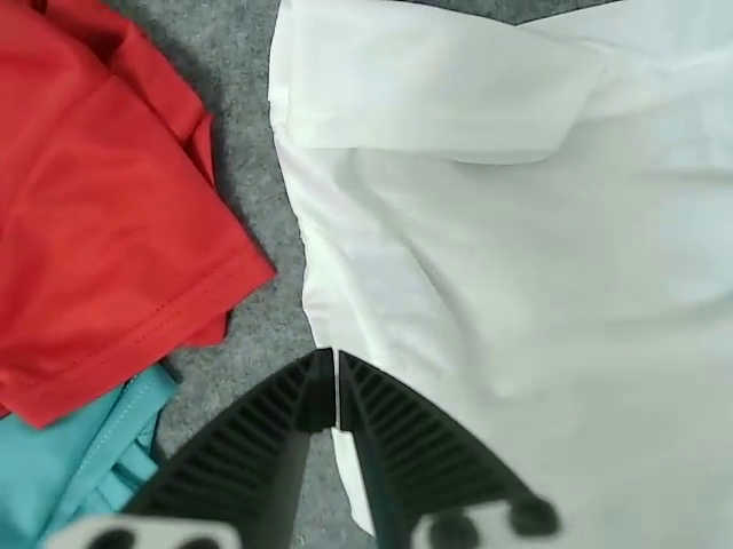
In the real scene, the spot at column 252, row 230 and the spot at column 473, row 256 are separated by 93 millimeters, point to point.
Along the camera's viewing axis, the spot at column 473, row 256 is 213 millimeters out.
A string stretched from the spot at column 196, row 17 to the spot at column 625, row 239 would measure 200 millimeters.
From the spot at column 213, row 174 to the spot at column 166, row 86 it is 38 millimeters.
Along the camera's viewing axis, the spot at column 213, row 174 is 219 millimeters out.
